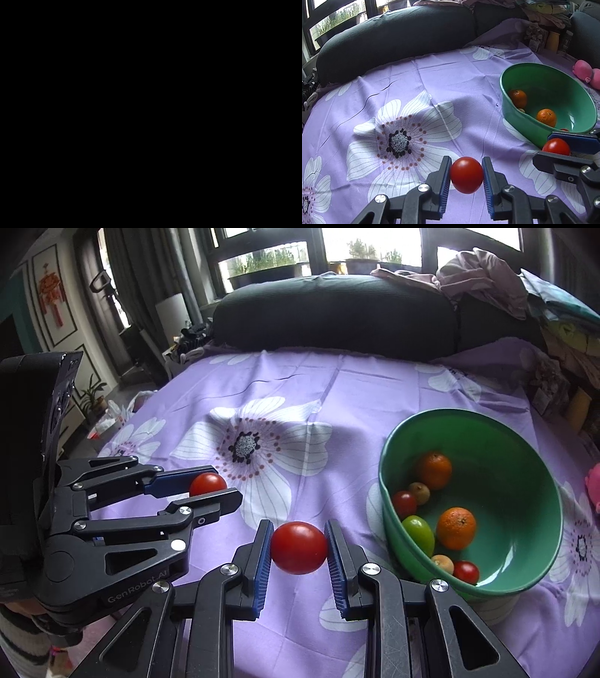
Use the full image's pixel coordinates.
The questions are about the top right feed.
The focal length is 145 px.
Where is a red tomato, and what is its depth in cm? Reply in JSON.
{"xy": [467, 175], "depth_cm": 9.9}
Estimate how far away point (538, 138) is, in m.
0.195
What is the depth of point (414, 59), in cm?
46.0
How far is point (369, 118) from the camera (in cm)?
27.1
